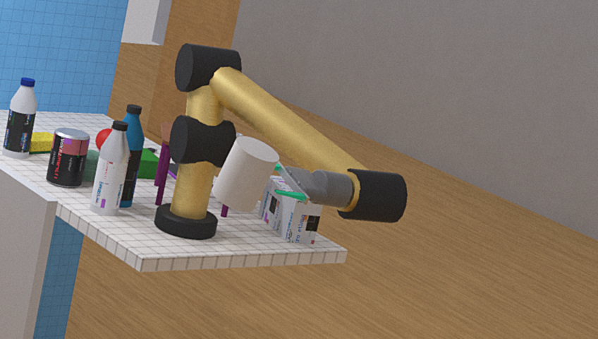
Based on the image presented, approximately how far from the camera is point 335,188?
2.564 metres

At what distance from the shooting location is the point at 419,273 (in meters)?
5.066

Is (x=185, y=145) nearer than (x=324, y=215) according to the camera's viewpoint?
Yes

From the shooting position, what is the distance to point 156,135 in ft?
20.329

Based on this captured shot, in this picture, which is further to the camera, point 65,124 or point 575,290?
point 575,290

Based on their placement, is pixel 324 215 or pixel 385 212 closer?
pixel 385 212

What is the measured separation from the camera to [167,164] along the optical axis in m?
2.915

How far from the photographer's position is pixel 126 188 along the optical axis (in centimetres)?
285.7

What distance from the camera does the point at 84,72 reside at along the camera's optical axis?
3.542m

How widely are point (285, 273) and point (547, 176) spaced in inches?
77.76

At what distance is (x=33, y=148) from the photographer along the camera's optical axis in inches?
122.03

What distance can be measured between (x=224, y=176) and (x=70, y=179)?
1.840 feet

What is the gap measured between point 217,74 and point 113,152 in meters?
0.252

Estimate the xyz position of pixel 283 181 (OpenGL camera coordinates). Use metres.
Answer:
(-0.032, -0.026, -2.983)

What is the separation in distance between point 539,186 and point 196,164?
381.4 centimetres

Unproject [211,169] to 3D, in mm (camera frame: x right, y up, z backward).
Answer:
(-170, -1, -2762)

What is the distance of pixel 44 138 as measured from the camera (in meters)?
3.141
